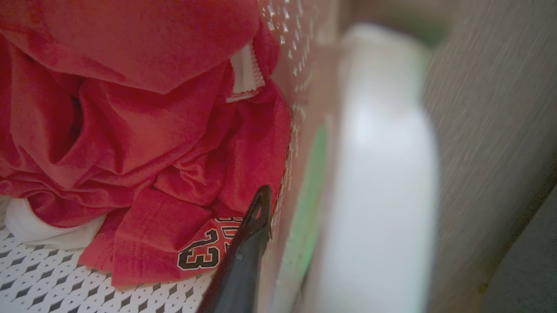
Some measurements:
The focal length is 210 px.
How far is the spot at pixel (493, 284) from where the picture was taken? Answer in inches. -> It's 6.2 in away.
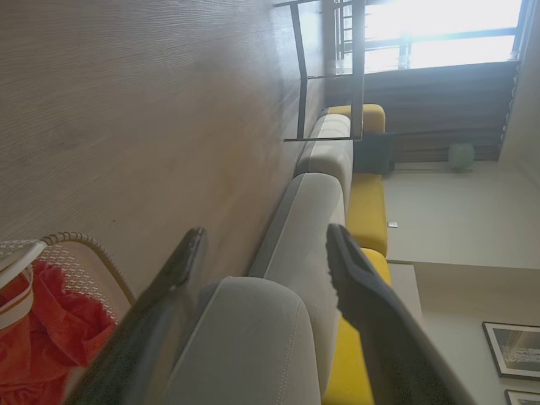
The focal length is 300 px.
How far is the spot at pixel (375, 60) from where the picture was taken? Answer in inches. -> It's 125.3 in away.
